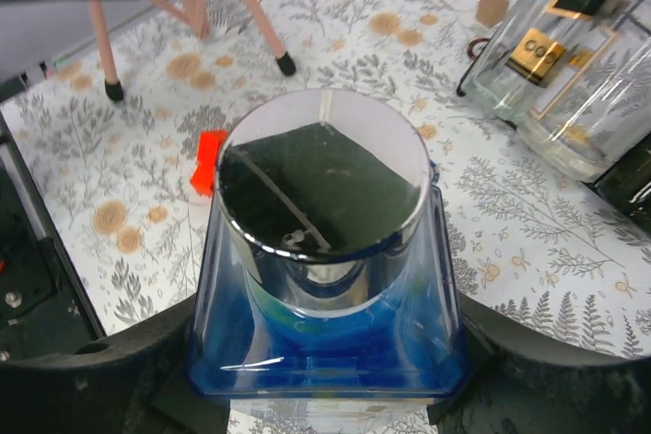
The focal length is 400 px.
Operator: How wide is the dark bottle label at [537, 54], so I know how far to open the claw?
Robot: 1.4 inches, roughly.
